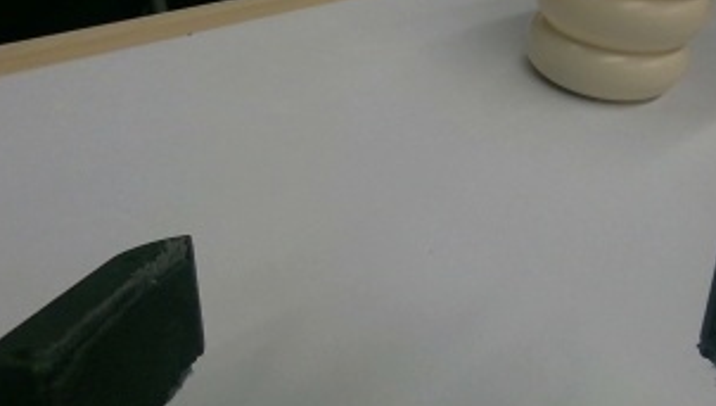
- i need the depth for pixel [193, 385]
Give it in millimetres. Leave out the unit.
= 174
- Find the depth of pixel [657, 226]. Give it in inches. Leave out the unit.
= 9.1
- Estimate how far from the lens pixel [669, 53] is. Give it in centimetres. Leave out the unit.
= 28.8
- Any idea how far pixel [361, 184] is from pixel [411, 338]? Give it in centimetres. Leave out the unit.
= 8.9
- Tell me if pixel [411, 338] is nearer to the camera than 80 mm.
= No.
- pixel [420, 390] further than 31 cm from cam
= No.
